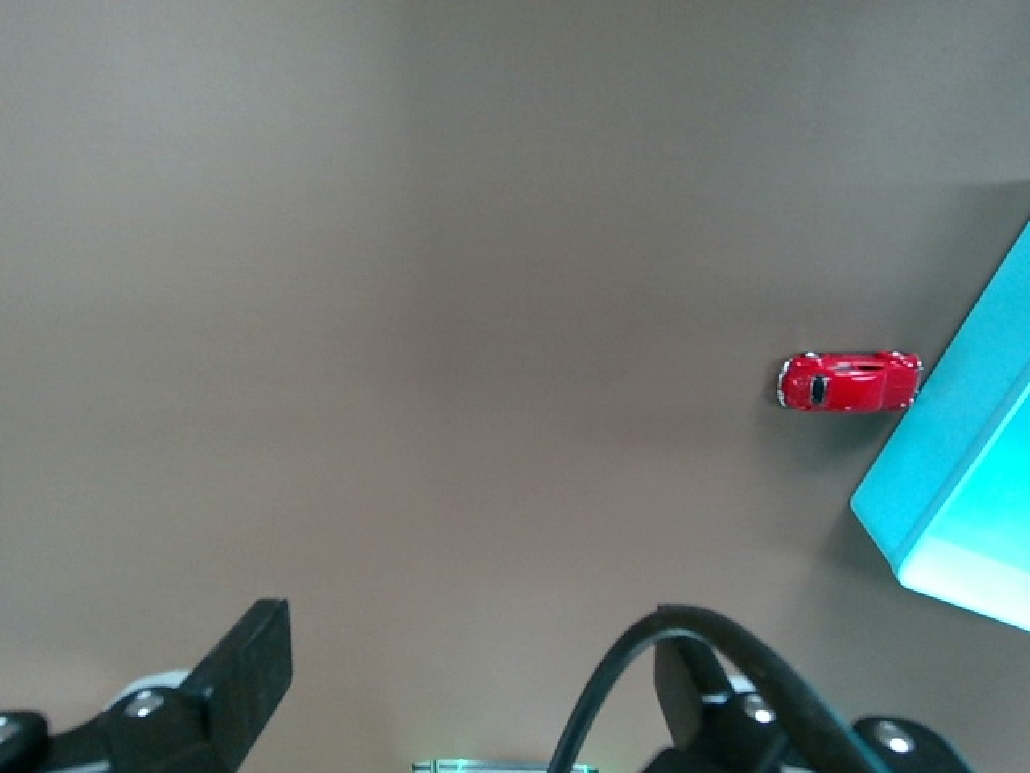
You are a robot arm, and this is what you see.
Q: The glossy red beetle toy seen at column 881, row 379 — how wide is it in reality?
A: 42 millimetres.
Q: Quick question, how long is the glossy red beetle toy seen at column 881, row 379?
A: 100 millimetres.
Q: I'm wondering how far the turquoise blue box seen at column 942, row 500 is from the glossy red beetle toy seen at column 881, row 379.
A: 91 millimetres.
